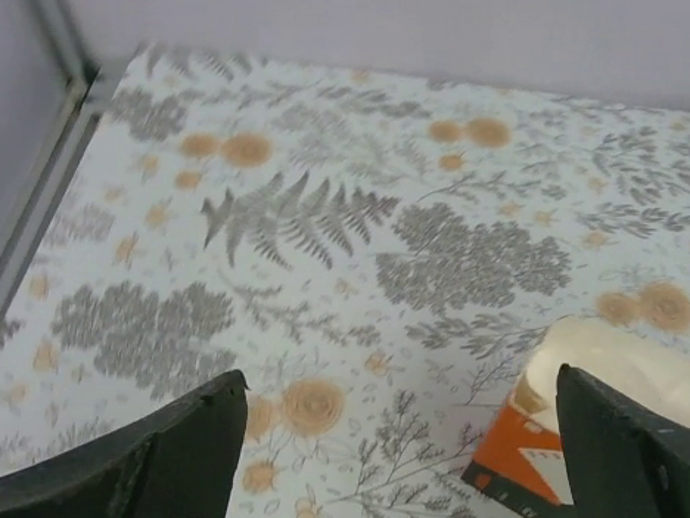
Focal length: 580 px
Operator: How far ahead, along the approach direction, is the coffee filter box located at <519, 468> from the gripper fingers (mm)? No need to be exact.
Robot: Roughly 52 mm.
Operator: How far left/right must the TCP travel to sit in line with the coffee filter box located at <519, 468> (mm)? No need to be exact.
Robot: 61 mm right.
